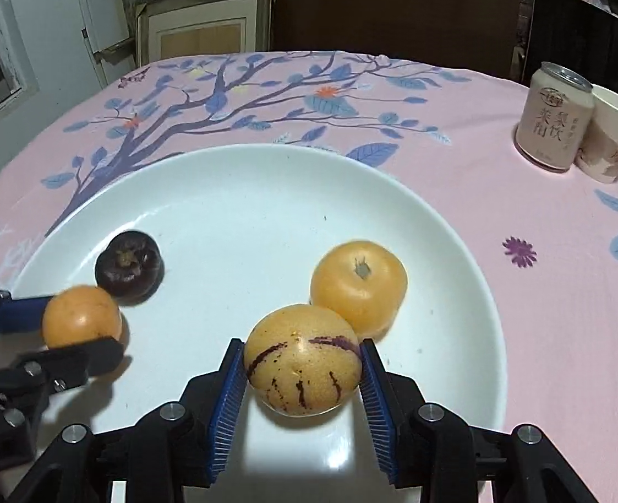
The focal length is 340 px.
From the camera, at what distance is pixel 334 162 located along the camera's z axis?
0.200 metres

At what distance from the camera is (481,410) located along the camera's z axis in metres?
0.105

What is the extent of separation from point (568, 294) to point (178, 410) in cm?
21.9

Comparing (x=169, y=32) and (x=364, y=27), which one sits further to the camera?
(x=169, y=32)

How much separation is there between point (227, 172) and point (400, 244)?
0.119m

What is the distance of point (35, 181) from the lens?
27.8cm

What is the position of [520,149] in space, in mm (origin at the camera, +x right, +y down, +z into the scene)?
(207, -102, 274)

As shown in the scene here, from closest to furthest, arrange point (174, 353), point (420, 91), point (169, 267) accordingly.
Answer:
1. point (174, 353)
2. point (169, 267)
3. point (420, 91)

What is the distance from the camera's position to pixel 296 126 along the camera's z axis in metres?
0.298

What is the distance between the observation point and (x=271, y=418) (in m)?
0.132

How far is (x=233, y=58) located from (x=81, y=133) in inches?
9.78

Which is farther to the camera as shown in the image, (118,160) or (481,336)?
(118,160)

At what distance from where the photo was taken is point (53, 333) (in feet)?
0.409

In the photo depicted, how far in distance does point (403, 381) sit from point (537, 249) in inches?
6.61

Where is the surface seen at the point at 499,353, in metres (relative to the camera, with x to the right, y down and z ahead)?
(0.076, 0.040, 0.114)

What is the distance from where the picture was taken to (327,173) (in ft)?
0.664

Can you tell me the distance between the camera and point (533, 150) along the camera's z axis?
0.834 ft

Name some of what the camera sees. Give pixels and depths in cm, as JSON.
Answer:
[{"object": "plain yellow fruit", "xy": [359, 286], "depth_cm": 13.7}, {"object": "purple-streaked yellow fruit", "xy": [301, 366], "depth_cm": 10.3}]
